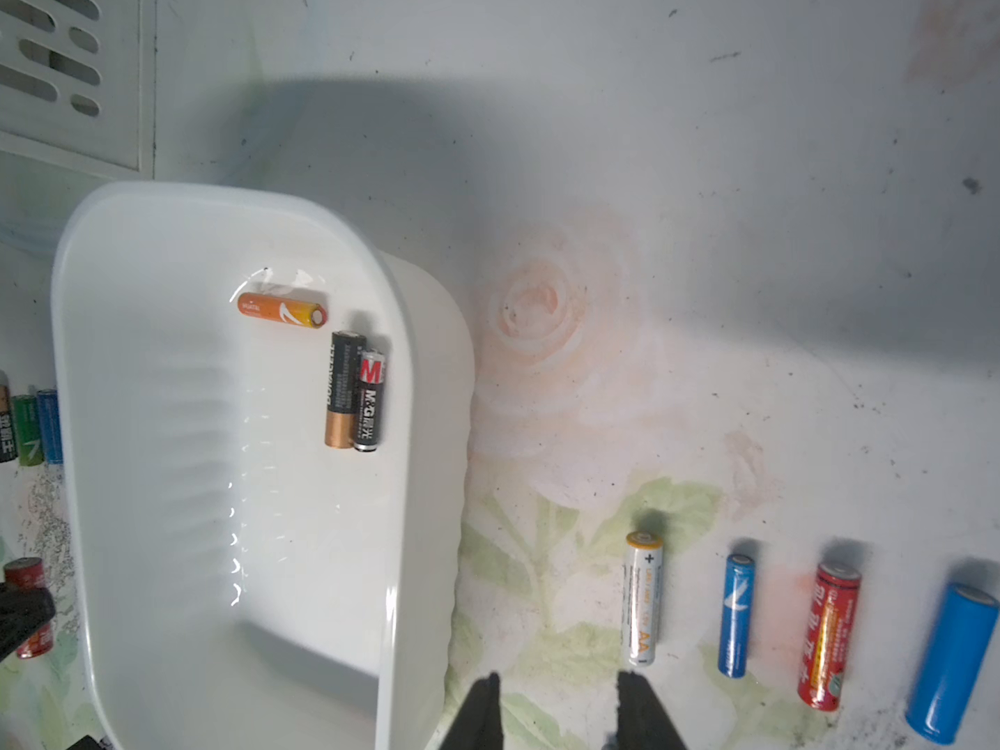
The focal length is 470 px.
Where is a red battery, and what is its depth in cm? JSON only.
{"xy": [835, 579], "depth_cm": 15.9}
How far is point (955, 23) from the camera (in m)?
0.14
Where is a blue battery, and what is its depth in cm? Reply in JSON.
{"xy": [970, 611], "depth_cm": 14.8}
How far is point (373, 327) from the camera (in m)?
0.21
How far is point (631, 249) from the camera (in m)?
0.17
